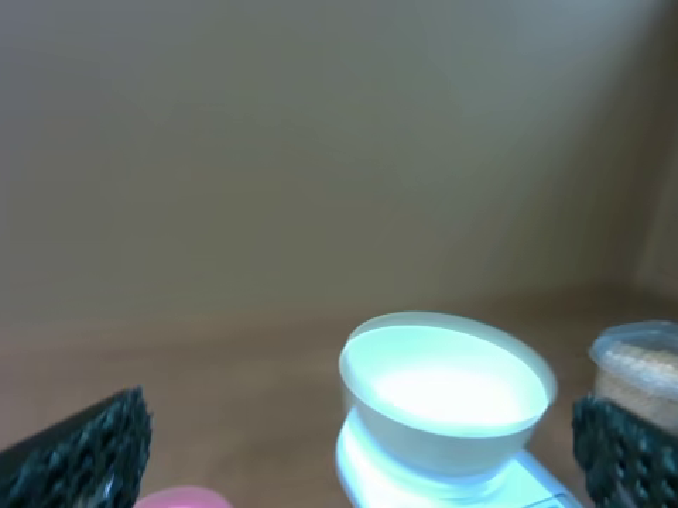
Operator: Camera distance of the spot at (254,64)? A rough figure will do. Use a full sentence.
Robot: The spot at (254,64) sits 56 centimeters from the camera.
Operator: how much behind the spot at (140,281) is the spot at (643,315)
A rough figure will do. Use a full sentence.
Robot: Measured from the camera, the spot at (643,315) sits behind the spot at (140,281) by 19 centimeters.
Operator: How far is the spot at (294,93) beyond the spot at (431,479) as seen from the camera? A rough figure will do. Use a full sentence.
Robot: Depth-wise, the spot at (294,93) exceeds the spot at (431,479) by 27 centimeters.
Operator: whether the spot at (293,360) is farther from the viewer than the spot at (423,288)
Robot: no
